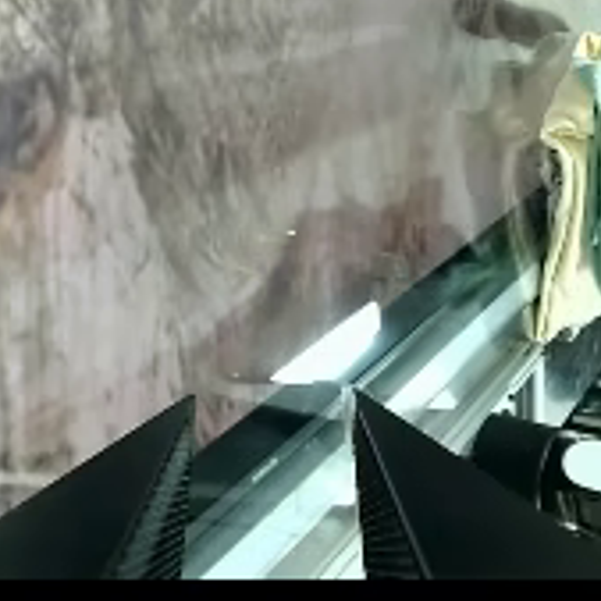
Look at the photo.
The scene depth at the point at 524,197 is 96.1cm.
Looking through the camera, the point at 307,215 is about 61.6cm away.
The point at 30,456 has a depth from the camera of 43.1cm.
In camera coordinates, the point at 492,464 has a depth of 84.0cm.
The range from the camera to the point at 382,72 is 66.7cm.
Relative to the camera, the point at 1,232 sits at a depth of 39.7cm.
From the look of it, the point at 44,435 is 43.7cm from the camera.
